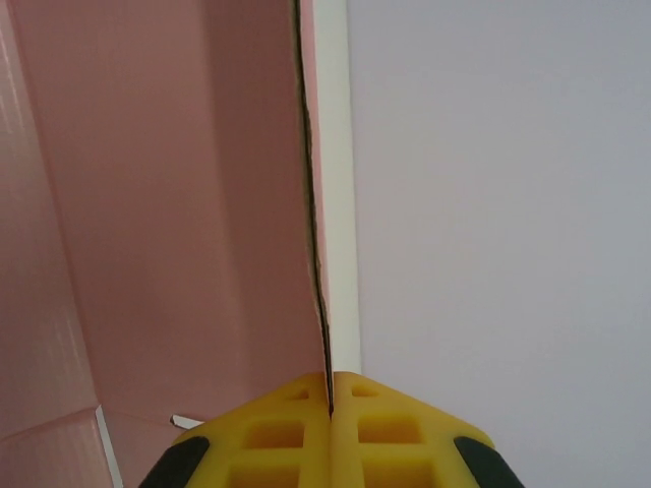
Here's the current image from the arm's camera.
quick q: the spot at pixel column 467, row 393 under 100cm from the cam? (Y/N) Y
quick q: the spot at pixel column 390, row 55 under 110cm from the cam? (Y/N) Y
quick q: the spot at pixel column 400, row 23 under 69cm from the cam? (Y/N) Y
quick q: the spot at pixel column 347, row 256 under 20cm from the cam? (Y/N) N
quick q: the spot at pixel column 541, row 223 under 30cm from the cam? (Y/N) N
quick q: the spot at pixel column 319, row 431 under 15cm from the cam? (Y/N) Y
